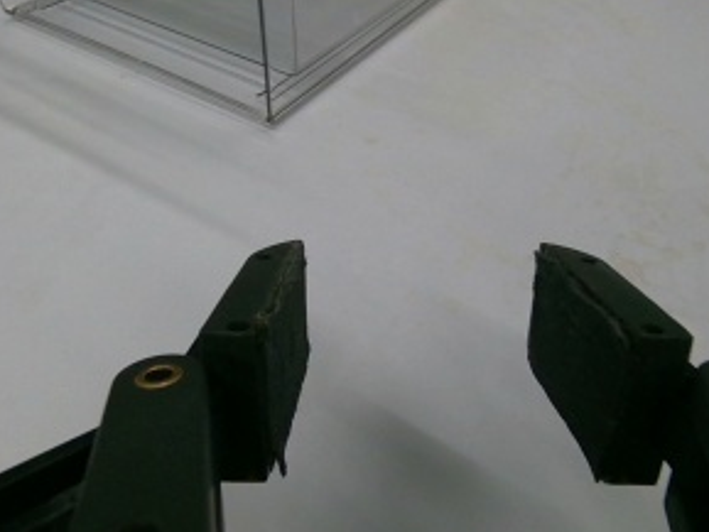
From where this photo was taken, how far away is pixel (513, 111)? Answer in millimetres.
226

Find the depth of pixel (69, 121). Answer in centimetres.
21.0

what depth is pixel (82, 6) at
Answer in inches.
10.6

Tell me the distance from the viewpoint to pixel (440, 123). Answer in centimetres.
21.7

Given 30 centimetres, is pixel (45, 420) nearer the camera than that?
yep

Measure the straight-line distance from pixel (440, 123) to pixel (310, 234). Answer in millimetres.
81

